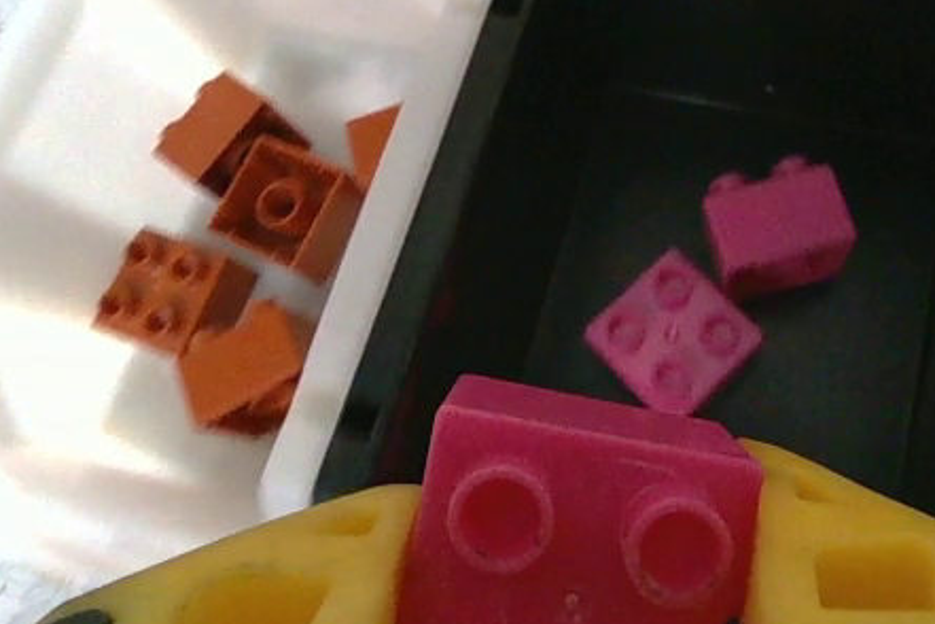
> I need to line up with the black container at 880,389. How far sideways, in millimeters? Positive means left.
-83
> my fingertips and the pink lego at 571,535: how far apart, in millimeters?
23
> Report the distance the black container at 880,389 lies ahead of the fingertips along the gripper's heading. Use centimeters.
9.5
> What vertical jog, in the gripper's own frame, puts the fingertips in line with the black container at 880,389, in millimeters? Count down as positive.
58
